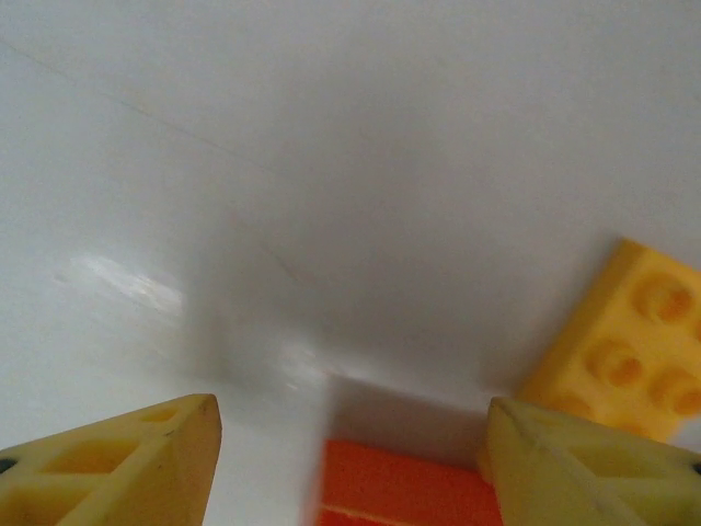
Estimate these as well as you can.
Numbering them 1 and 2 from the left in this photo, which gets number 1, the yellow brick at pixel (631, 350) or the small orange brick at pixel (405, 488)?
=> The small orange brick.
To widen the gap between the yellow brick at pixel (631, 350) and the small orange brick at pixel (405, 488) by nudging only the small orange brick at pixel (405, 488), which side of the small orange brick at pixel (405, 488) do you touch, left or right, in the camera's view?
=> Right.
